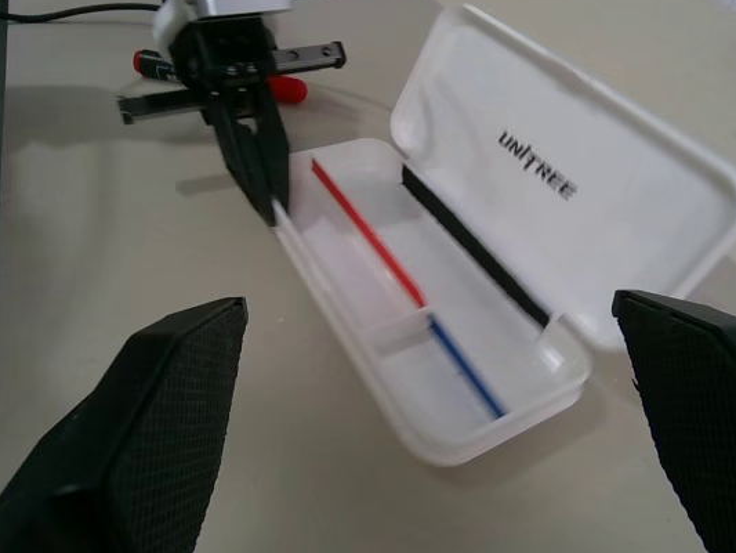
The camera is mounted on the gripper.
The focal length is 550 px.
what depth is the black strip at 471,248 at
0.298 m
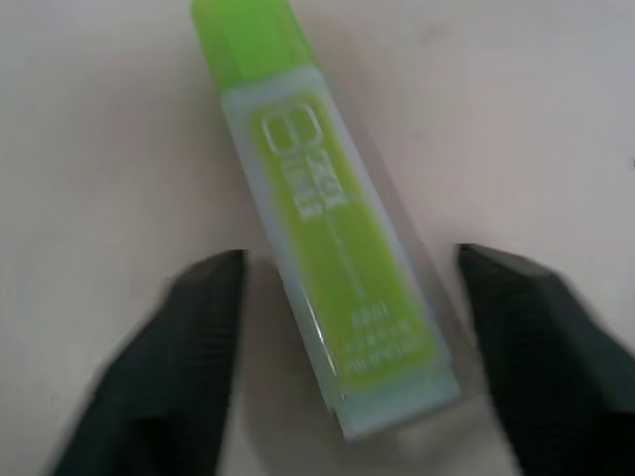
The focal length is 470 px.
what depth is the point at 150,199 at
0.112 m
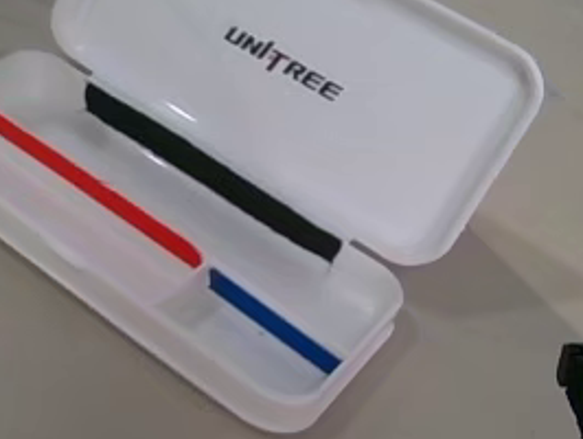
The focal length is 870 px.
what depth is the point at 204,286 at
0.313 m
